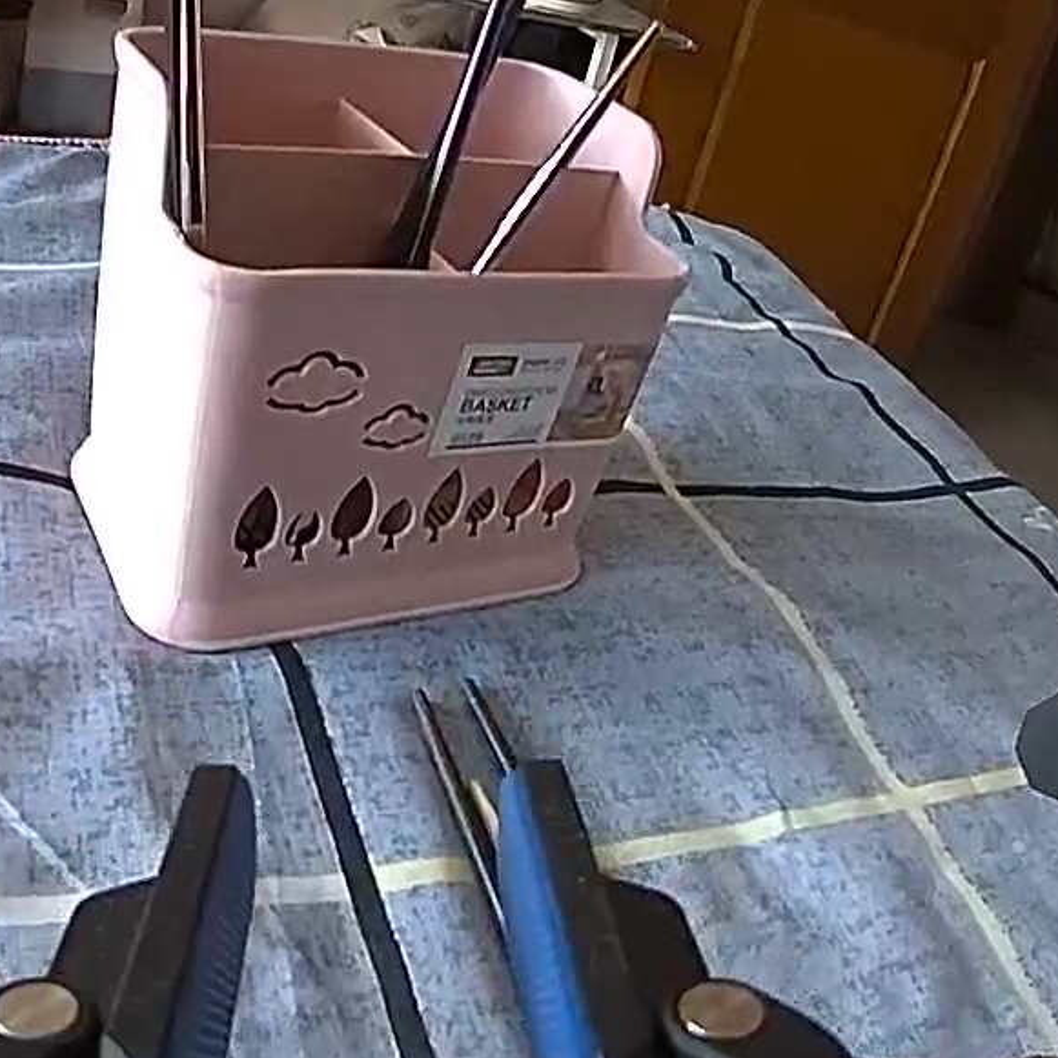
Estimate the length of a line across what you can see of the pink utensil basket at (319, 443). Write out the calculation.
Physical span ≈ 17.3 cm
Opposite edges: (350, 627), (412, 51)
Apparent span = sqrt((412 - 350)^2 + (627 - 51)^2) = 579 px
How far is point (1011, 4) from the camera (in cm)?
149.4
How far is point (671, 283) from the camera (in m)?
0.290
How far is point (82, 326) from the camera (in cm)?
40.6
